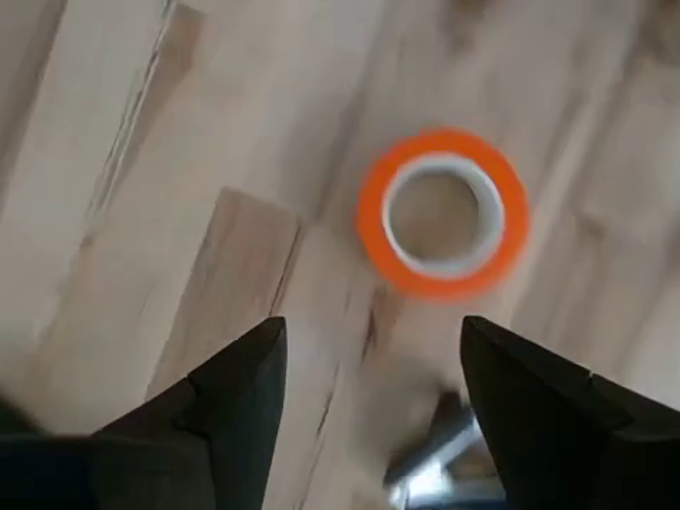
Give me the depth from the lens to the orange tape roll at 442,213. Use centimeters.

19.0 centimeters

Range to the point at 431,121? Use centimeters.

18.8 centimeters

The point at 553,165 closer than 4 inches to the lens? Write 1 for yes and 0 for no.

0

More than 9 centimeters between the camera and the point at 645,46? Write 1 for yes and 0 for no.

1

